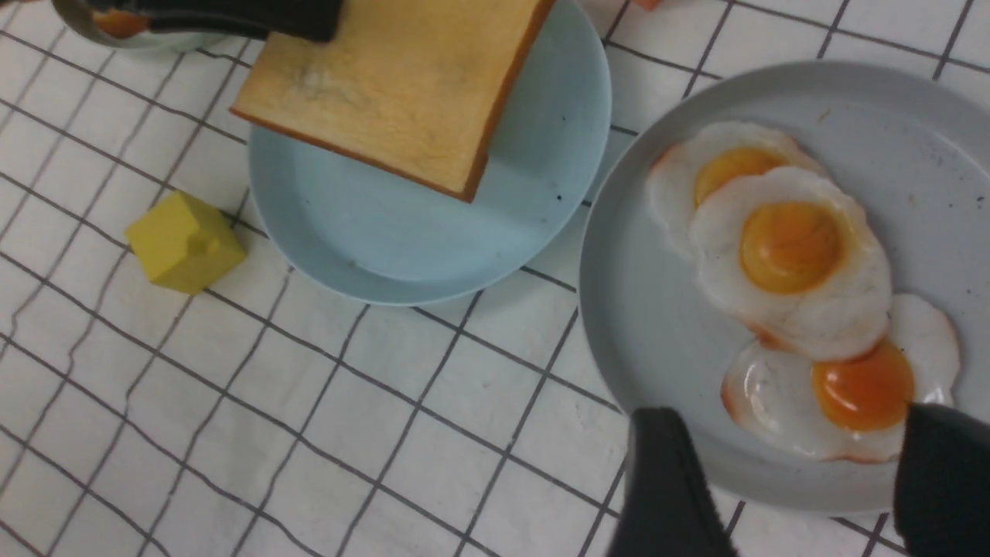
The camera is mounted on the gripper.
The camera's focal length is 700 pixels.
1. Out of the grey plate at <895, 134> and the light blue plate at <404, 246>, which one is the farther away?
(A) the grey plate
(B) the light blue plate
(B)
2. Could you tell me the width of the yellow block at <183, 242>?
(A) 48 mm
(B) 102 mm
(A)
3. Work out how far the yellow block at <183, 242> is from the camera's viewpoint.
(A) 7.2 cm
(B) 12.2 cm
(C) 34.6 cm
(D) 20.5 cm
(C)
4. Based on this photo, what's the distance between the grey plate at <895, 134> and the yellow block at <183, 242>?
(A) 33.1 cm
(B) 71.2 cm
(A)
